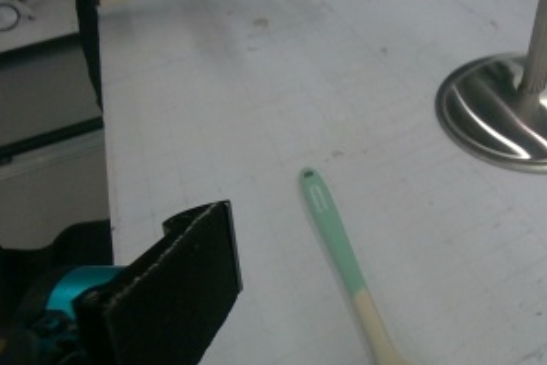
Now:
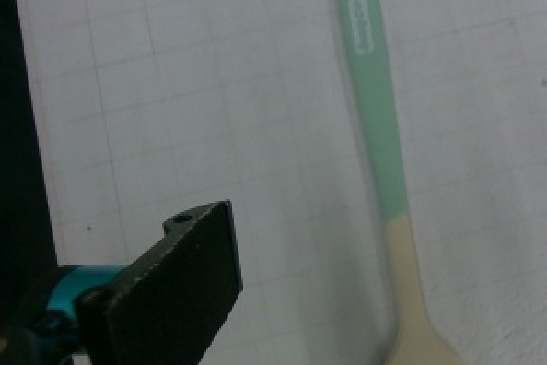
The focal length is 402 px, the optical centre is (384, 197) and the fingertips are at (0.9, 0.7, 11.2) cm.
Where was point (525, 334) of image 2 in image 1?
[467, 347]
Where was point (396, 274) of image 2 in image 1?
[368, 329]
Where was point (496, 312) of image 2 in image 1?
[442, 337]
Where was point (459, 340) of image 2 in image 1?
[423, 362]
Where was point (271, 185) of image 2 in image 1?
[276, 296]
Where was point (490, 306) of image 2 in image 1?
[437, 335]
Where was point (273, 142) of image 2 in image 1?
[274, 272]
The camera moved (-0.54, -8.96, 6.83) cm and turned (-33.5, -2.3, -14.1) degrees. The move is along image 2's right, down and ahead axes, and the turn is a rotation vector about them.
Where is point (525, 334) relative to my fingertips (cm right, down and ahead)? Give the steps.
Same point in image 1: (467, 347)
Lens distortion: small
With the camera's turn undone = (467, 347) rotated by (33.5, 2.3, 14.1) degrees = (471, 124)
Parallax in y = 124 - 334 = -210 px
Pixels from centre = 124 - 197 = -73 px
Depth = (focal length · move down - pixels from centre · move ahead) / parallax = (402 · (-8.96) - (-73) · 6.83) / (-210) = (-3601.92 - (-498.59)) / (-210) = -3103.33 / (-210) = 14.8 cm
Right of the camera = (x - centre x) · depth / focal length = (525 - 384) · 14.8 / 402 = 5.2 cm
Down from the camera = (y - centre y) · depth / focal length = (334 - 197) · 14.8 / 402 = 5.0 cm
Offset = (right, down, depth) - fingertips = (5.2, 5.0, 14.8) - (0.9, 0.7, 11.2) = (4.3, 4.3, 3.6) cm
Between the fingers? no
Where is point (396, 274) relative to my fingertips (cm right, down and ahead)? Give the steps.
Same point in image 1: (368, 329)
Lens distortion: small
With the camera's turn undone = (368, 329) rotated by (33.5, 2.3, 14.1) degrees = (383, 83)
Parallax in y = 83 - 274 = -191 px
Pixels from centre = 83 - 197 = -114 px
Depth = (focal length · move down - pixels from centre · move ahead) / parallax = (402 · (-8.96) - (-114) · 6.83) / (-191) = (-3601.92 - (-778.62)) / (-191) = -2823.3 / (-191) = 14.8 cm
Right of the camera = (x - centre x) · depth / focal length = (396 - 384) · 14.8 / 402 = 0.4 cm
Down from the camera = (y - centre y) · depth / focal length = (274 - 197) · 14.8 / 402 = 2.8 cm
Offset = (right, down, depth) - fingertips = (0.4, 2.8, 14.8) - (0.9, 0.7, 11.2) = (-0.5, 2.1, 3.6) cm
Between the fingers? no
